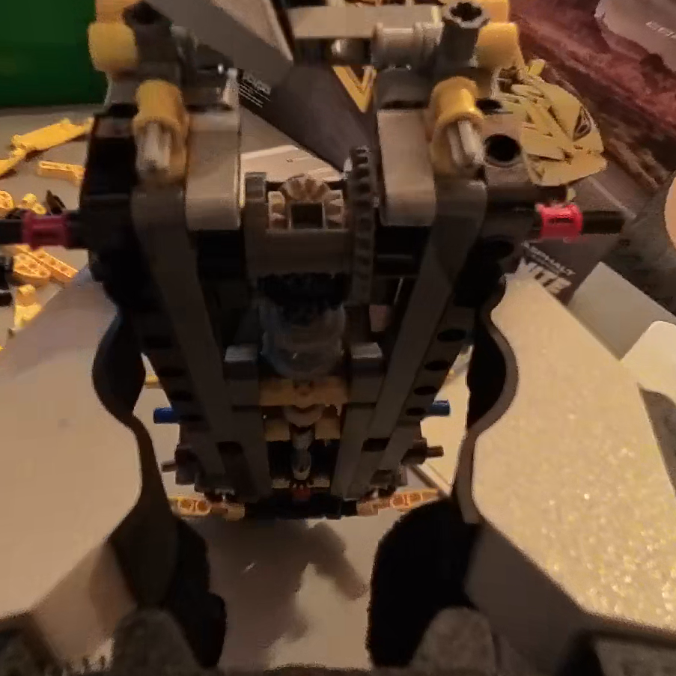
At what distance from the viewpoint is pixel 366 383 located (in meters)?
0.143

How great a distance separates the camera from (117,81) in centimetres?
9.8

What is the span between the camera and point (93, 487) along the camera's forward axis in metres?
0.074

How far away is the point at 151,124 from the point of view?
89 mm

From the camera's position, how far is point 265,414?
0.543 ft

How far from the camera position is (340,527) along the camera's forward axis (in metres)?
0.315

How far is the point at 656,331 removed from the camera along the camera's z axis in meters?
0.576

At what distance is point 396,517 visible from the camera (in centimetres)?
33.0

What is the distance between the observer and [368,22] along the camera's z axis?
0.100 metres

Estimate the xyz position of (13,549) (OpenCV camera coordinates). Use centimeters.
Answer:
(-3.6, 2.3, 6.7)

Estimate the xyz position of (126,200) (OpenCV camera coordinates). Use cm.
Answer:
(-3.4, -2.2, 9.2)

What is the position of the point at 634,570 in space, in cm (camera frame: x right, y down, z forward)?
(3.1, 2.5, 6.8)
